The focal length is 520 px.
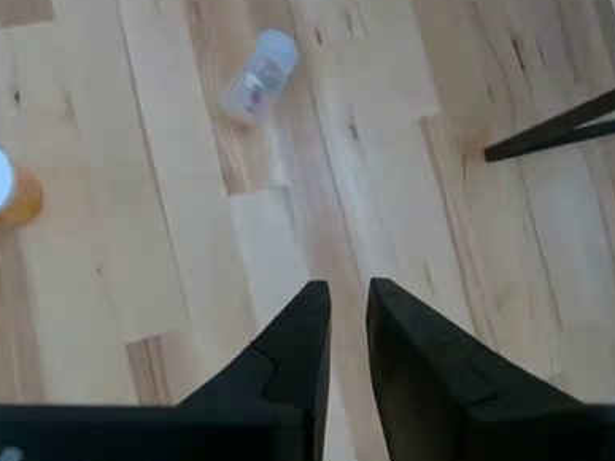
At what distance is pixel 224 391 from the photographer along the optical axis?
0.062 meters

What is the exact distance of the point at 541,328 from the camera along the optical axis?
40.0 centimetres

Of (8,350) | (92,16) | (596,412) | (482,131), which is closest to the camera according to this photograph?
(596,412)

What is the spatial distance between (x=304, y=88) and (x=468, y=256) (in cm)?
17.7

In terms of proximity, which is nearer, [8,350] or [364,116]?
[8,350]

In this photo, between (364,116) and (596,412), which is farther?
(364,116)

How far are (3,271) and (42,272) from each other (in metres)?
0.023

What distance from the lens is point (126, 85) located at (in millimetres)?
353

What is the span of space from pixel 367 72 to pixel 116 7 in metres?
0.188

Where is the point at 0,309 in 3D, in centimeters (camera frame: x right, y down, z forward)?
(-19.6, 5.0, 32.5)

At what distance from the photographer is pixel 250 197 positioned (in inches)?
14.30

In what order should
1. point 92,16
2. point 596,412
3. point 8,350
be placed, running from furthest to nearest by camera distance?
point 92,16, point 8,350, point 596,412

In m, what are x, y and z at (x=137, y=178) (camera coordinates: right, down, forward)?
(-0.116, -0.035, 0.349)

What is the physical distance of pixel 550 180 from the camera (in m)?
0.413

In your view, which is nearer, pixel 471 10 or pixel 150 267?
pixel 150 267

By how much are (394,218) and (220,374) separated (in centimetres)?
32.7

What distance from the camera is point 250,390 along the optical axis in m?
0.062

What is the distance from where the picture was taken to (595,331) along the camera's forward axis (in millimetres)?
409

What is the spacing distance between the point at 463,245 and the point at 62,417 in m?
0.382

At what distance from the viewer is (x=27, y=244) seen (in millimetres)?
331

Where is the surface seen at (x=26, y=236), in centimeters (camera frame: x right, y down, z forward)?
(-18.4, 0.4, 33.2)

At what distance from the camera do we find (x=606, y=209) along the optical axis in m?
0.421

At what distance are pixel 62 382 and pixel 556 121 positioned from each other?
1.158 feet
